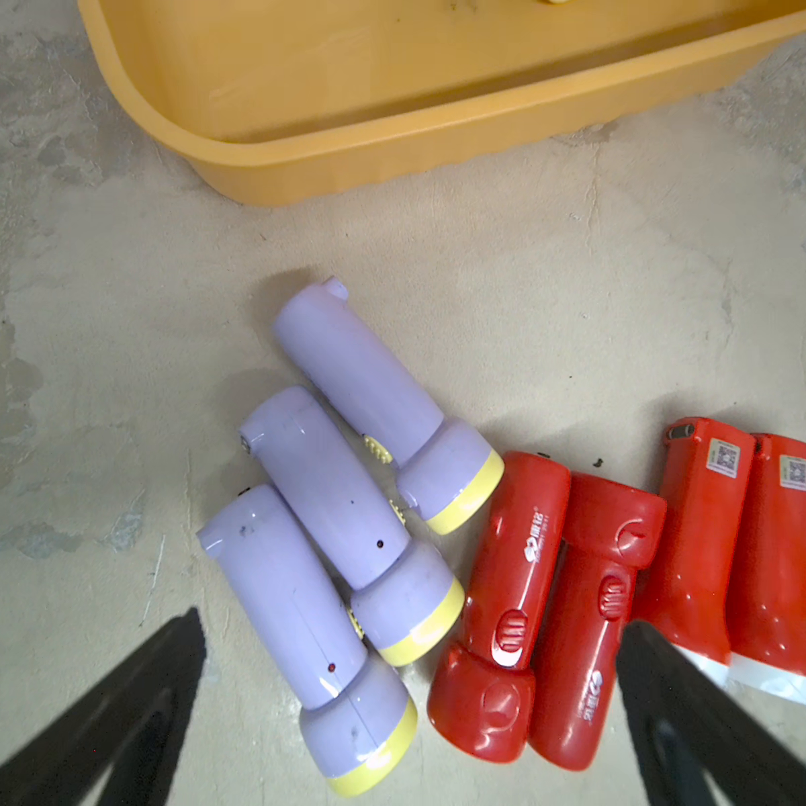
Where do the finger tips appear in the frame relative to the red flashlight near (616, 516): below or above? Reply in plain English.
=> The finger tips appear below the red flashlight near (616, 516) in the frame.
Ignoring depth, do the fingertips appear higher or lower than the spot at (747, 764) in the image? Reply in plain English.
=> In the image, the fingertips appear higher than the spot at (747, 764).
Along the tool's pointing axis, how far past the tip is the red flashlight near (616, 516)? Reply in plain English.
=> Roughly 9.4 cm.
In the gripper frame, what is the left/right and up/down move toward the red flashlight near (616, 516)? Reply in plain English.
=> Move the gripper 9.0 cm right and 4.9 cm down.
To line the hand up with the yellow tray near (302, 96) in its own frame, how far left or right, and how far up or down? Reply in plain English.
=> The in-plane displacement from the gripper axis to the yellow tray near (302, 96) amounts to 5.9 cm left and 11.1 cm up.
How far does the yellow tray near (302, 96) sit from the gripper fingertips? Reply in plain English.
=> The fingertips are 24.9 cm from the yellow tray.
